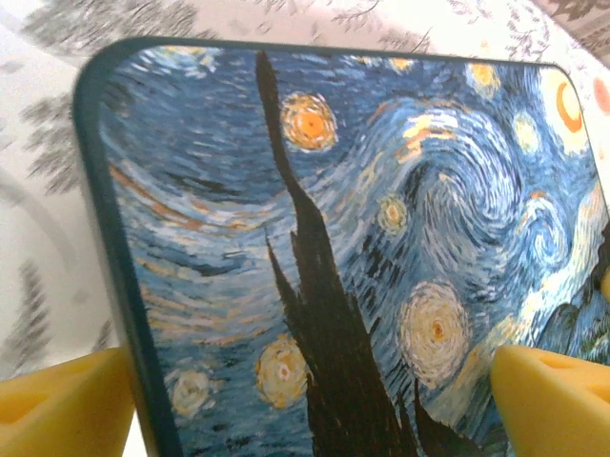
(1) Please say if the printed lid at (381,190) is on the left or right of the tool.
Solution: right
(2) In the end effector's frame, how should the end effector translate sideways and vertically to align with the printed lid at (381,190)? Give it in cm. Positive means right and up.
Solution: [1.5, 4.3]
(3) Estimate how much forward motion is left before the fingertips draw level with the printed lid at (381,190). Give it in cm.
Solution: 1.0
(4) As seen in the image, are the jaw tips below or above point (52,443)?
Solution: above
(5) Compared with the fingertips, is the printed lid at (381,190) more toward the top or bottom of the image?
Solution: top
